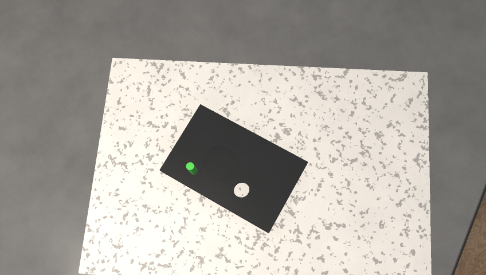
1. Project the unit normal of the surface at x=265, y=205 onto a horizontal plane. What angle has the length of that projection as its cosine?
Approximately 90 degrees.
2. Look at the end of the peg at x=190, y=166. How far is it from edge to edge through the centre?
Approximately 0.4 inches.
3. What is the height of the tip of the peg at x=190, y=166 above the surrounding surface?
Approximately 1.2 inches.
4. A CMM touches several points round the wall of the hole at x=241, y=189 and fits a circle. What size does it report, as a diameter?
Approximately 0.9 inches.
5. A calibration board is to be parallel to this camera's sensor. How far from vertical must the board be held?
Approximately 74 degrees.
